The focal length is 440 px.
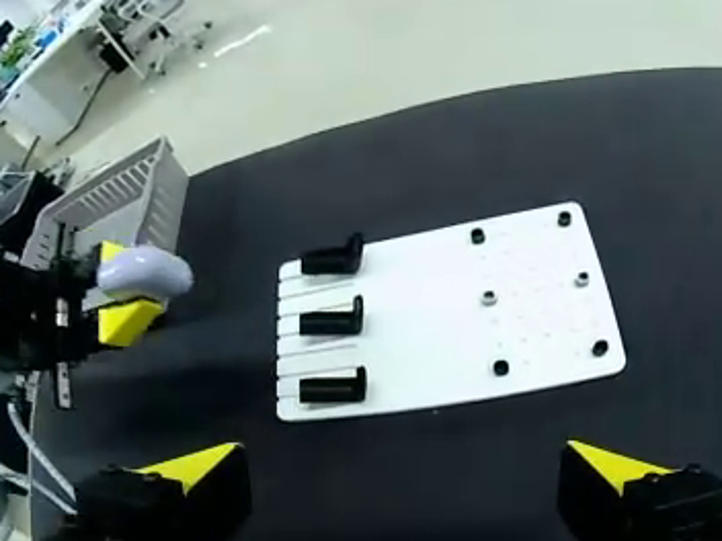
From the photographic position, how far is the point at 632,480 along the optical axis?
0.238ft

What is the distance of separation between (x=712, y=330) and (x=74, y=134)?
4009mm

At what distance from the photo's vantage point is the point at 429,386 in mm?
334

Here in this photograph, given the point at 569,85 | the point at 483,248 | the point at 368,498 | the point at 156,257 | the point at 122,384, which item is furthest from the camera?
the point at 122,384

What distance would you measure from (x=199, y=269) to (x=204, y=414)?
174 mm

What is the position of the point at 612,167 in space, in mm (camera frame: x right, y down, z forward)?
(241, -106, 366)

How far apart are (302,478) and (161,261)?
0.224 meters

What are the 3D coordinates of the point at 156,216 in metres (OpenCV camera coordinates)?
(-0.256, -0.070, 0.498)

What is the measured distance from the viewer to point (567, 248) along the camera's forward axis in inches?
13.44

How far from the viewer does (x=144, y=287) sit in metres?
0.221

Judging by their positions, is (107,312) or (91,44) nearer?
(107,312)

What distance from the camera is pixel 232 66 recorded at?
90.44 inches

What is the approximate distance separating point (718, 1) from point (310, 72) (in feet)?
6.982

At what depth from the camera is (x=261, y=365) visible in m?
0.403

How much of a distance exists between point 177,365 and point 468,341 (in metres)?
0.312

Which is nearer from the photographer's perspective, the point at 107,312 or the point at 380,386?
the point at 107,312

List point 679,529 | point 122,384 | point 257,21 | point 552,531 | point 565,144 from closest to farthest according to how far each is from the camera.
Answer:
point 679,529 < point 552,531 < point 565,144 < point 122,384 < point 257,21

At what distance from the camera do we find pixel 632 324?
0.298m

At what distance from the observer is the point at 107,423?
1.469 feet

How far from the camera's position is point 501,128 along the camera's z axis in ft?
1.415

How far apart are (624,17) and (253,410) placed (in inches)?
81.75

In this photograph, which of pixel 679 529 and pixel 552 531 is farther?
pixel 552 531

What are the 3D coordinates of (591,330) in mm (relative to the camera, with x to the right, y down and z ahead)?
(180, 46, 304)
